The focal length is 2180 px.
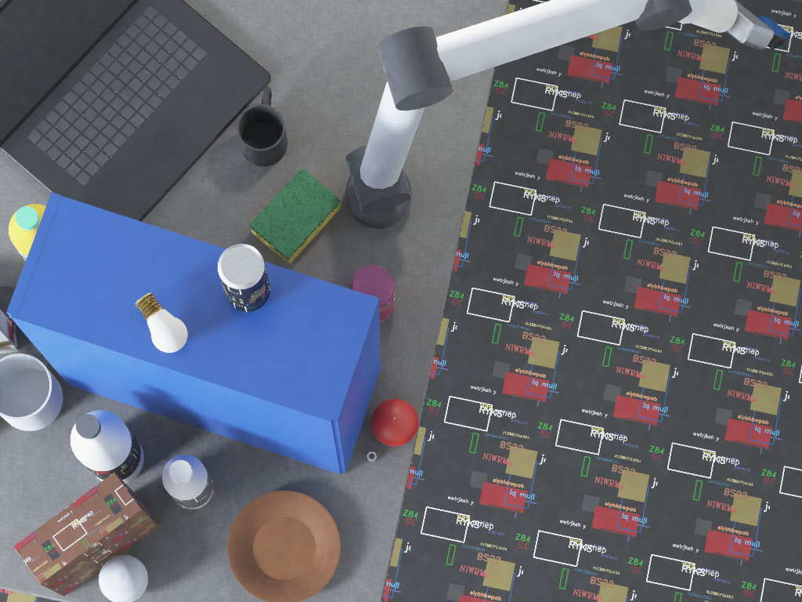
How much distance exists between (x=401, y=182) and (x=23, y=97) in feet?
1.849

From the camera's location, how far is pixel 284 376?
257.8 centimetres

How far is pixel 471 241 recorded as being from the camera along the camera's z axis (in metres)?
3.903

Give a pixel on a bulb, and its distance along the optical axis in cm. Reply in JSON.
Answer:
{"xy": [162, 324], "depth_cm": 254.9}

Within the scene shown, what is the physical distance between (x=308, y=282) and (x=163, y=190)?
0.570 metres

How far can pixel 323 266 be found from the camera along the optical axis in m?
3.096

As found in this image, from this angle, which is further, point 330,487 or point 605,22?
point 330,487

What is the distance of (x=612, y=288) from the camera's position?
12.750 ft

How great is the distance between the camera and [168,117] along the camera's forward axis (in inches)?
123.16

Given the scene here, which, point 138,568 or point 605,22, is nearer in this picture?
point 605,22

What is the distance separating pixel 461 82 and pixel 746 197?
94.6 centimetres

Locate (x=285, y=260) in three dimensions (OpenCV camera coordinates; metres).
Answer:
(-0.164, -0.057, 3.086)

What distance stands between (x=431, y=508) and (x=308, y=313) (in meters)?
1.269

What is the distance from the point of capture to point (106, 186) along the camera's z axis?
3106 mm

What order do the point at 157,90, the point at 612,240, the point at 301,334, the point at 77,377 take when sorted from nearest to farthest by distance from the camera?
the point at 301,334 → the point at 77,377 → the point at 157,90 → the point at 612,240

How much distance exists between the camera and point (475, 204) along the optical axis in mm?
3917

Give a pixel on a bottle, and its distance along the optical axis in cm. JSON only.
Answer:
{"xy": [106, 446], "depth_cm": 281.6}

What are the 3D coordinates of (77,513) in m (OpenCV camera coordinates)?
(-0.417, 0.274, 2.812)

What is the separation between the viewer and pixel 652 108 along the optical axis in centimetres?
395.6
